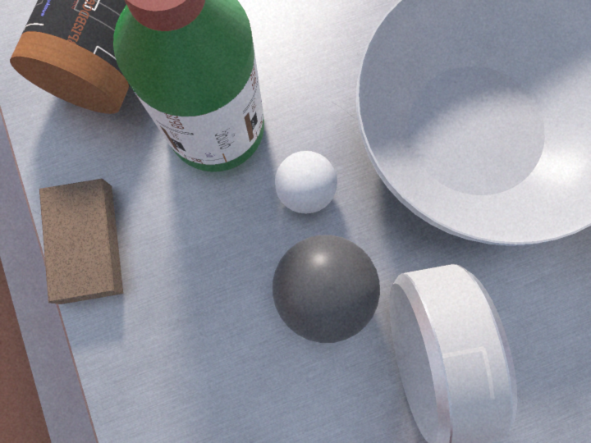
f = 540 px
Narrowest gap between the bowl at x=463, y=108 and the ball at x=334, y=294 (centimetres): 3.2 cm
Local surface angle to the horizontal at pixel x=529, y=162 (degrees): 0°
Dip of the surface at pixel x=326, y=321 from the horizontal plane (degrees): 37°
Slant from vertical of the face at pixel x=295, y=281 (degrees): 54°
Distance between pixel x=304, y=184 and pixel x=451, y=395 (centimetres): 12.9 cm
